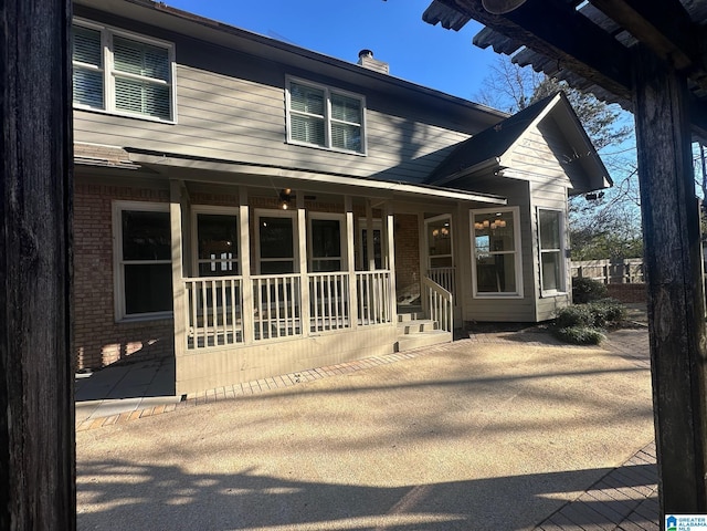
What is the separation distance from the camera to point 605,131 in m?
16.6

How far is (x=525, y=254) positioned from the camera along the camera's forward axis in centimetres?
811

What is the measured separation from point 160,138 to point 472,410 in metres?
6.86

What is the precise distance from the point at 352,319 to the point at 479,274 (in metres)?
3.92

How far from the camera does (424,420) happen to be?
12.5 feet

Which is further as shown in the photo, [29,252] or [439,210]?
[439,210]

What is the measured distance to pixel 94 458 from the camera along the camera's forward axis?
321 centimetres

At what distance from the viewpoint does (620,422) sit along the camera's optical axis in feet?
11.8

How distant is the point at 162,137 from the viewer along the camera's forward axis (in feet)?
21.9

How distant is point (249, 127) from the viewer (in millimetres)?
7492

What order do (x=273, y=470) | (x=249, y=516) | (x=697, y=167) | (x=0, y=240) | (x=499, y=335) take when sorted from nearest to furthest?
1. (x=0, y=240)
2. (x=249, y=516)
3. (x=273, y=470)
4. (x=499, y=335)
5. (x=697, y=167)

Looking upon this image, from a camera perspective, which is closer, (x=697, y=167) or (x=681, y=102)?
(x=681, y=102)

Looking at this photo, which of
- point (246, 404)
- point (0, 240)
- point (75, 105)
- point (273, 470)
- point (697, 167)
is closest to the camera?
point (0, 240)

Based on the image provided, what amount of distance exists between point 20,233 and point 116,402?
4736 millimetres

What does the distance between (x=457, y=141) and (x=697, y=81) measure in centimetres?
891

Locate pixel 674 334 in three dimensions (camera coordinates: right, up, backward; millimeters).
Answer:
(1664, -358, -1850)

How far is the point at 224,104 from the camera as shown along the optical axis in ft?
23.9

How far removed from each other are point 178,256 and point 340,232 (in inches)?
181

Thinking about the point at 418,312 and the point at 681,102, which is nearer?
the point at 681,102

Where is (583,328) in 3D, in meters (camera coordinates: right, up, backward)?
(4.66, -1.26, -7.22)

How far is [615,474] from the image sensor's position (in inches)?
107

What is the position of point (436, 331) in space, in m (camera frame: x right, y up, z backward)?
(1.74, -1.37, -7.45)

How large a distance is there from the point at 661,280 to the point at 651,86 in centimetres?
105
